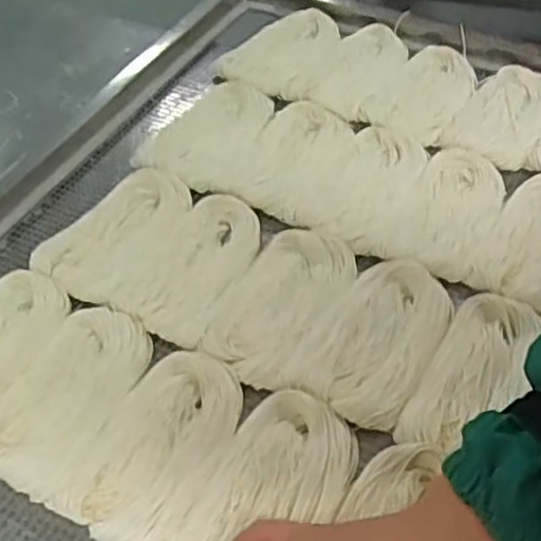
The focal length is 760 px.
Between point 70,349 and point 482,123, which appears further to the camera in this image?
point 482,123

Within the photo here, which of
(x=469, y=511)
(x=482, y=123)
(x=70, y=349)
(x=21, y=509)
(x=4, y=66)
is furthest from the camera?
(x=4, y=66)

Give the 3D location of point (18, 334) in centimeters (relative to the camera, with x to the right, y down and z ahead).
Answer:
(-18.5, 4.7, 57.5)

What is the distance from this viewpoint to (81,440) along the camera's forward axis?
20.34 inches

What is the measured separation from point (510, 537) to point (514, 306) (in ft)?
0.738

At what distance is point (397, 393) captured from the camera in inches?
20.29

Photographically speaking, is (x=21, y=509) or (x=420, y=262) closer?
(x=21, y=509)

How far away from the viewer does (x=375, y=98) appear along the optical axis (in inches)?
28.93

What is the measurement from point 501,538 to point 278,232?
327mm

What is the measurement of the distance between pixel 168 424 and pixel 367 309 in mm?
167

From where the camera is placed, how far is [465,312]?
55.3 centimetres

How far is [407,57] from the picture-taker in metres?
0.801

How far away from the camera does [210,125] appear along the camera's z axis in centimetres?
71.7

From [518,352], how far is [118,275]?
1.020 feet

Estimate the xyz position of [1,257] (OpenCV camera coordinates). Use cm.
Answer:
(-22.3, -1.1, 65.4)

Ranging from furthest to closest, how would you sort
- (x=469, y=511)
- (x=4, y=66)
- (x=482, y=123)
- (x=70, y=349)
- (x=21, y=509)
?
(x=4, y=66), (x=482, y=123), (x=70, y=349), (x=21, y=509), (x=469, y=511)

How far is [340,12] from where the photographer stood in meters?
0.853

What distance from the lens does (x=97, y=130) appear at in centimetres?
75.4

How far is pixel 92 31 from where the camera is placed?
92.0cm

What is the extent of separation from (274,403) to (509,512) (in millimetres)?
199

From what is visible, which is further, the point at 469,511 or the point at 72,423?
the point at 72,423

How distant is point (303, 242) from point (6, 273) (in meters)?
0.238

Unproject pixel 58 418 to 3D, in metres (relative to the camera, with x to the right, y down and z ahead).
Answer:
(-0.144, 0.101, 0.530)
